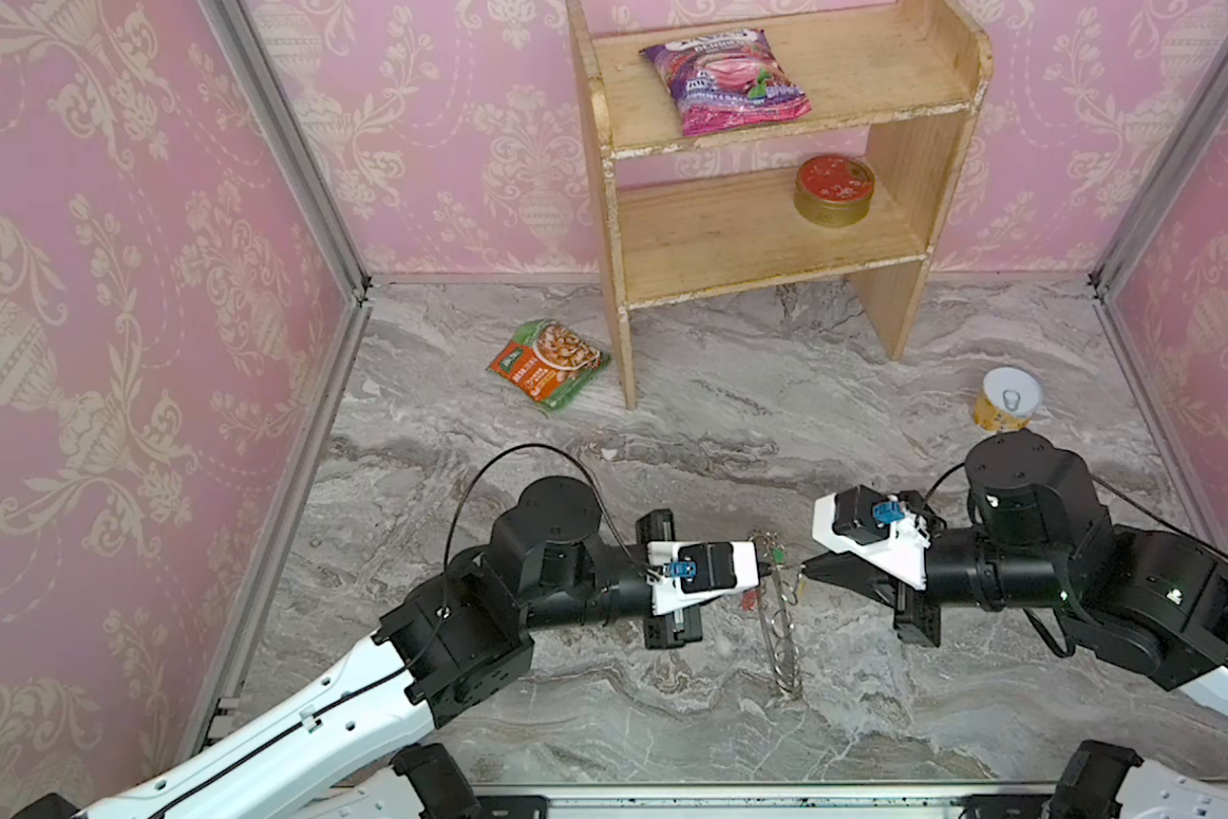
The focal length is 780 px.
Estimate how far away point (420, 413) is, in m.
1.075
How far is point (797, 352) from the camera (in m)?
1.144
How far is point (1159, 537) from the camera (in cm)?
49.2
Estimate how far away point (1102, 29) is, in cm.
95.8
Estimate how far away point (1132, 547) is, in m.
0.499
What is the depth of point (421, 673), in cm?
49.4
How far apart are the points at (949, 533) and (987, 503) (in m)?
0.074
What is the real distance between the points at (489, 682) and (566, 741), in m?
0.344
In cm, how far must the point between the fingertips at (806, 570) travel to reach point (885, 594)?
7.3
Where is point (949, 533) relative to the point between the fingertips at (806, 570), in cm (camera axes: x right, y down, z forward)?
9.4, -4.6, -7.1
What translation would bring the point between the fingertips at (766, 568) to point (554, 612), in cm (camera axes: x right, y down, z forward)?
-15.9, 0.9, -8.3
